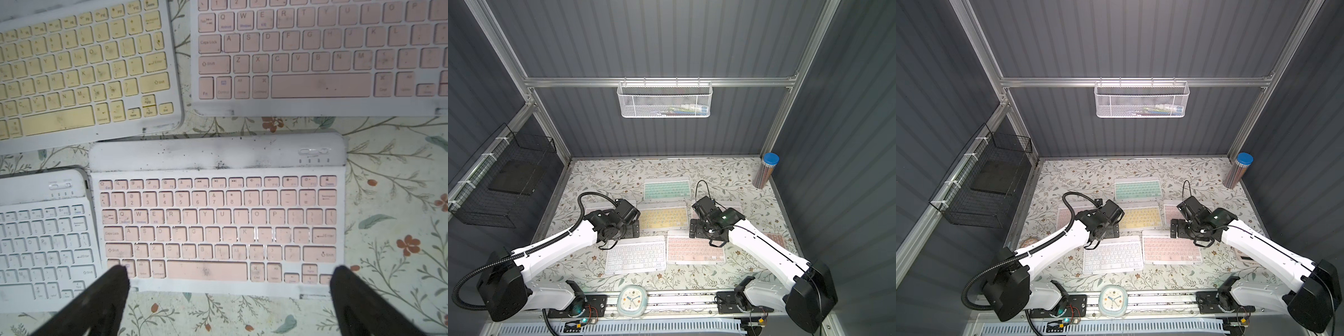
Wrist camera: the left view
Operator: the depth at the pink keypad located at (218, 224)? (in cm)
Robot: Depth: 21.4 cm.
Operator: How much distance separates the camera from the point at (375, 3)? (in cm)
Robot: I'd estimate 16.2 cm.
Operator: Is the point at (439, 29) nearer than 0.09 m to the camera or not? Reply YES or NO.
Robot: NO
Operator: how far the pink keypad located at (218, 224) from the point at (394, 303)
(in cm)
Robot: That's roughly 18.0 cm.
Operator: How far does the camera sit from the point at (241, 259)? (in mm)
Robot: 214 mm, roughly.
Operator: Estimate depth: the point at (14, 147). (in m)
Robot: The camera is 0.236 m from the point at (14, 147).
